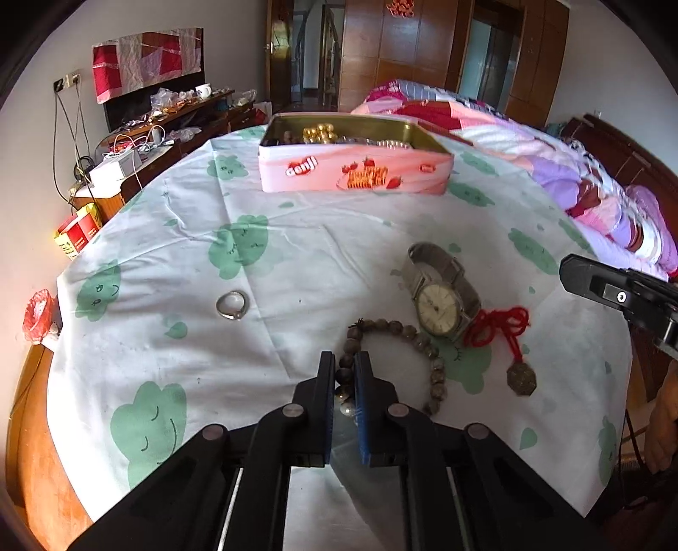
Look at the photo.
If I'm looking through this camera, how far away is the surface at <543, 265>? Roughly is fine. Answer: 19 cm
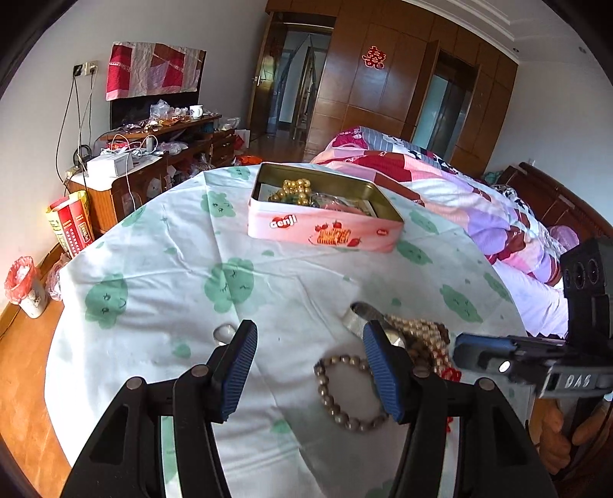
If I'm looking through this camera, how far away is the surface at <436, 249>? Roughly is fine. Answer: 34 cm
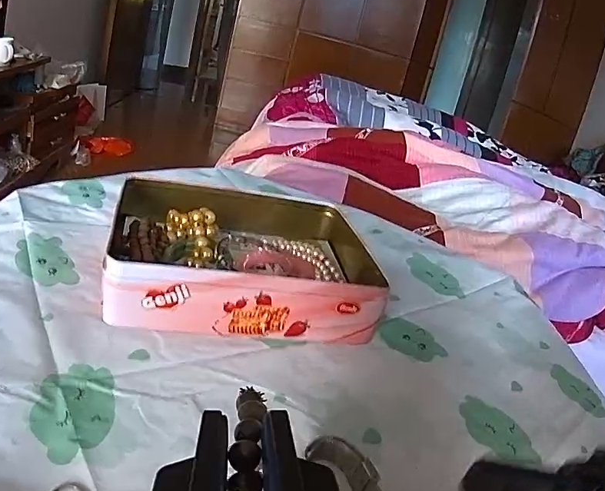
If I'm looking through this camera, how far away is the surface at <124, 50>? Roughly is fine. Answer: 325 cm
